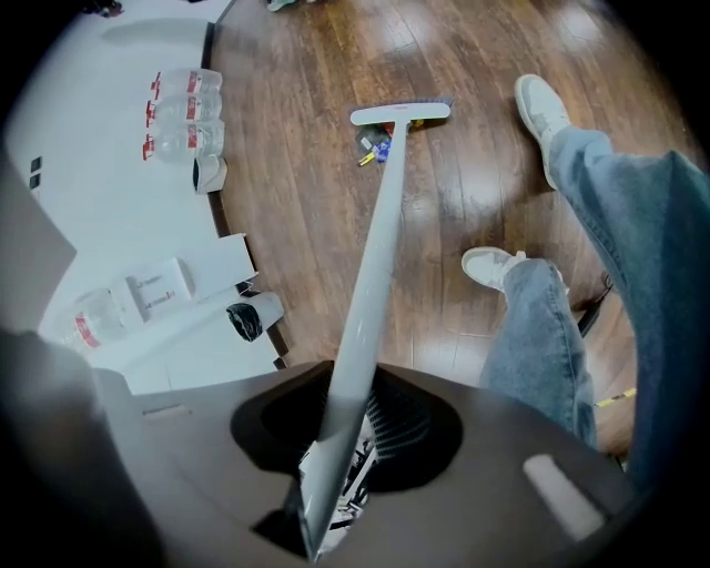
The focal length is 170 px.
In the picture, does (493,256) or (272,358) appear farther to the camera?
(272,358)

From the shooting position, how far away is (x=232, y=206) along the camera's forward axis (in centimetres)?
95.4

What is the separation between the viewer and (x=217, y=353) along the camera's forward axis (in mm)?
865

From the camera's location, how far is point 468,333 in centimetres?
48.0

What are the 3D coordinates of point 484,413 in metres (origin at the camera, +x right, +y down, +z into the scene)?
(0.047, 0.047, 0.040)

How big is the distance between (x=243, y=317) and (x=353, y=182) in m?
0.857

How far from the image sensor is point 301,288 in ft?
2.829

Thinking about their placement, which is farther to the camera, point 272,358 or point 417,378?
point 272,358

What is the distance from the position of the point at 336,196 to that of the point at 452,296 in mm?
504

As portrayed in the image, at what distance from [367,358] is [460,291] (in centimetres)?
48.0

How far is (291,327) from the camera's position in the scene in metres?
1.116

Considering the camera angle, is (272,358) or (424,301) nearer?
(424,301)

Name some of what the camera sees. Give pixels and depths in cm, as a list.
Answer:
- trash [375,145]: 40.1 cm

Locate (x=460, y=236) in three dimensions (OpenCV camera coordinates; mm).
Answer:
(297, -115, 396)

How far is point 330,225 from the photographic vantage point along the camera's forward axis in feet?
1.996

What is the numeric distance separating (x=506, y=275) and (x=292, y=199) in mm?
780

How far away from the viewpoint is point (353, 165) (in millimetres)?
468

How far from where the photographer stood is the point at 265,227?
82.8cm
